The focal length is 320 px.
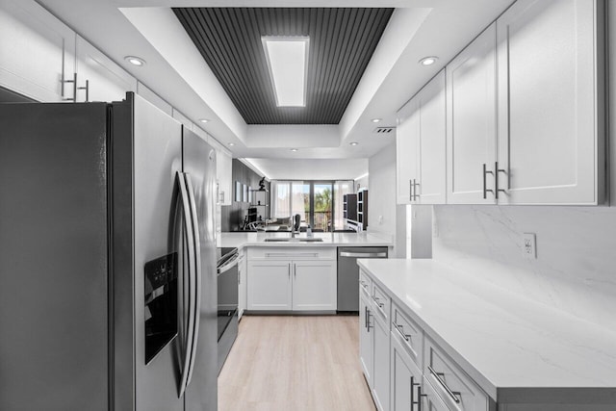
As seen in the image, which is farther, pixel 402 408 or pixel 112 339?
pixel 402 408

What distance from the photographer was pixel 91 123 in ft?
3.02

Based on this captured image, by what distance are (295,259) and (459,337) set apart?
2.90 meters

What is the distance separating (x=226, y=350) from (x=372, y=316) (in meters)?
1.43

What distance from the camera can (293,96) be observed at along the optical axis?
3.19 metres

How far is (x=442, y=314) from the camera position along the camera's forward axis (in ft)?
4.25

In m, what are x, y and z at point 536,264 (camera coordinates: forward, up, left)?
(1.42, -0.27, -1.03)

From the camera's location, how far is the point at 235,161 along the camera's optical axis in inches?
230

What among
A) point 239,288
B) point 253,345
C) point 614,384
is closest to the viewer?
point 614,384

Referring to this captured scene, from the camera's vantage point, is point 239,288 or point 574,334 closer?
point 574,334

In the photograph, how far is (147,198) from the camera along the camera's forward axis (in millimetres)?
994

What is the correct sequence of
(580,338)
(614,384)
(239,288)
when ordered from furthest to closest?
(239,288)
(580,338)
(614,384)

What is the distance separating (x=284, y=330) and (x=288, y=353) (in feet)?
1.82

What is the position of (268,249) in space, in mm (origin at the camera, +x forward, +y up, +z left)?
(3887, -546, 492)

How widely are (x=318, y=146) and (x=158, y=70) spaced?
2.58 meters

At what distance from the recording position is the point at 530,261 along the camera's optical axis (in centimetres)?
146

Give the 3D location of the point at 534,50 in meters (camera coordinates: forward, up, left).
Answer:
(1.11, 0.54, -0.80)

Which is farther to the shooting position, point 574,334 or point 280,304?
point 280,304

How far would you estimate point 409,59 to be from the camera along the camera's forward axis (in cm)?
175

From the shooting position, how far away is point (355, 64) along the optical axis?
8.21ft

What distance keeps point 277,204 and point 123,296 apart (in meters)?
10.3

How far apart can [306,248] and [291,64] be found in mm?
2160

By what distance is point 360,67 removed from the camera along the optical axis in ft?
8.41
